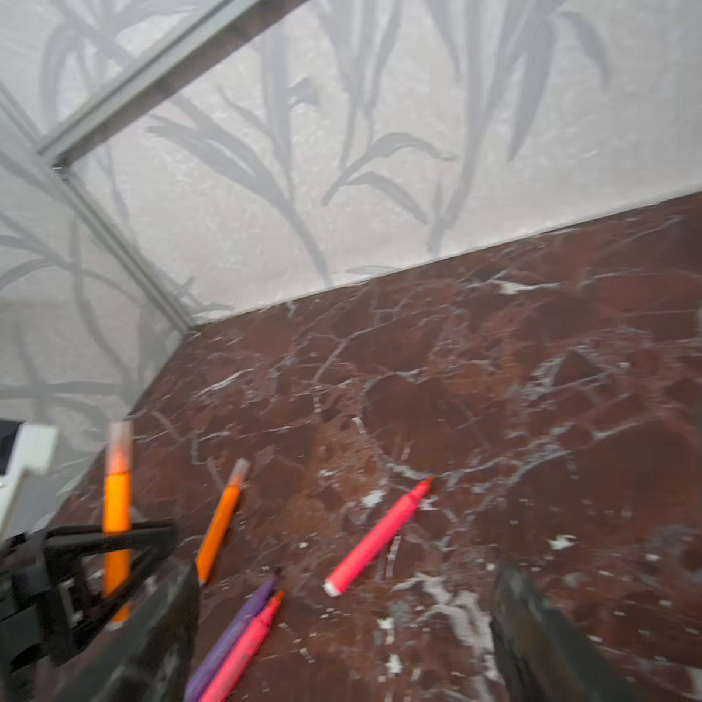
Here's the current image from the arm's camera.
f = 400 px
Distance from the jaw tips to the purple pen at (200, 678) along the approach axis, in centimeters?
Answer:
11.3cm
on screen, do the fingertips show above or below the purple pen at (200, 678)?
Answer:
above
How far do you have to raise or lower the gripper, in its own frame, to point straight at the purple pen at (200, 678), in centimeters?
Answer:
27.4cm down
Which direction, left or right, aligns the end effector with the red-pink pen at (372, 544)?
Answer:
right
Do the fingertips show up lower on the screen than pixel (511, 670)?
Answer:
no
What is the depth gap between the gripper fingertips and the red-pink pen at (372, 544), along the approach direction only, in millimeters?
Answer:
166mm
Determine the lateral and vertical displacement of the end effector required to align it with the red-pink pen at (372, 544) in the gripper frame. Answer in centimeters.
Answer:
3.0cm to the right and 19.5cm down
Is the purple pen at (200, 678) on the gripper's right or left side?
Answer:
left
